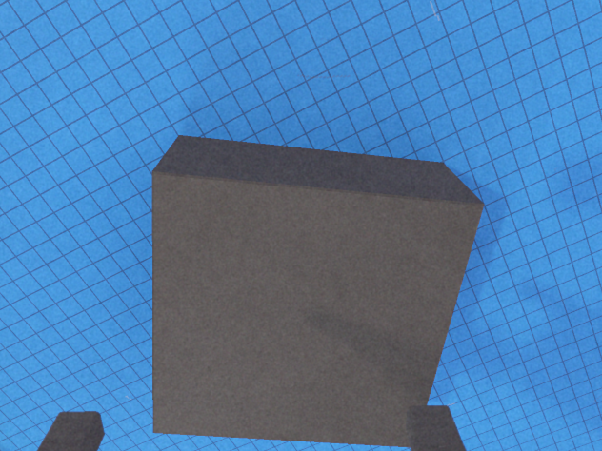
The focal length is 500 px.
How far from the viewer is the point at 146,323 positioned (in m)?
0.281

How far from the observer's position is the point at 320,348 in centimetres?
22.3

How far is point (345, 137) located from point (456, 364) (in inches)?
6.16

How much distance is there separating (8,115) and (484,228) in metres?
0.239

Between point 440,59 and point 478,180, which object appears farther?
point 478,180

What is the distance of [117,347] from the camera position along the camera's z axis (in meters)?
0.287

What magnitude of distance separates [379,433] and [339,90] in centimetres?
16.5

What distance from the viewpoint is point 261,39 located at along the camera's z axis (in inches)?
8.77

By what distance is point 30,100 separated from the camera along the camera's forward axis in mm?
230

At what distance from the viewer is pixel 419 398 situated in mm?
237

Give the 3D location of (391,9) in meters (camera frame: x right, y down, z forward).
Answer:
(0.040, -0.094, 0.220)

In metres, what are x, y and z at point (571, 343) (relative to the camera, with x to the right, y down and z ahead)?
(0.160, 0.070, 0.298)

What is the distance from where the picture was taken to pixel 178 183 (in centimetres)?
18.9

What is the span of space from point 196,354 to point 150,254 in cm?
6.8

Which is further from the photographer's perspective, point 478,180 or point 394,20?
point 478,180

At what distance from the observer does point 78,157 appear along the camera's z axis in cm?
24.1
